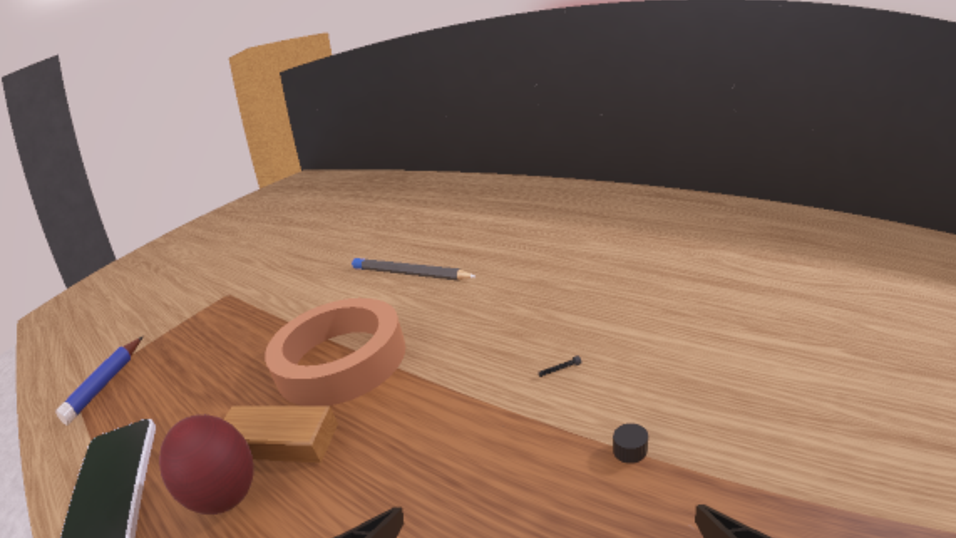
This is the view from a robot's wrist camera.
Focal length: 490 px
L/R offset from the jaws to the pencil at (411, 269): 0.130m left.
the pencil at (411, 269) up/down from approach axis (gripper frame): 0.104m up.
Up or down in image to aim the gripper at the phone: Down.
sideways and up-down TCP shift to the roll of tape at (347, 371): 0.128m left, 0.027m up.
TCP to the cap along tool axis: 0.093m.
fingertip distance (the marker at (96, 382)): 0.448m.
